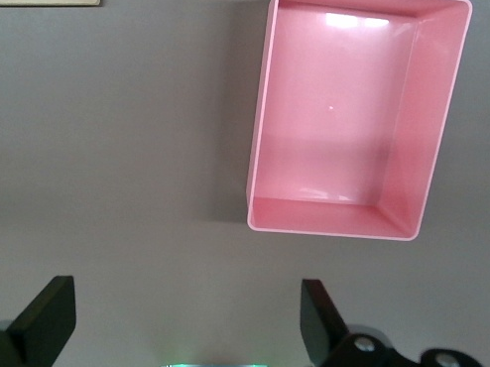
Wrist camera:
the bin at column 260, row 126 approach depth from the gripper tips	34.9 centimeters
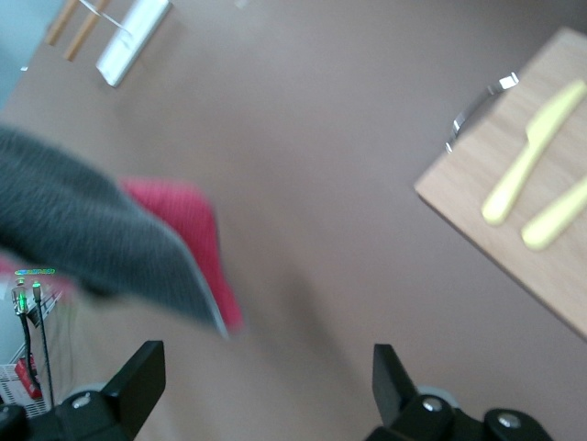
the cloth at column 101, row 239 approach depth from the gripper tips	8.8 centimeters
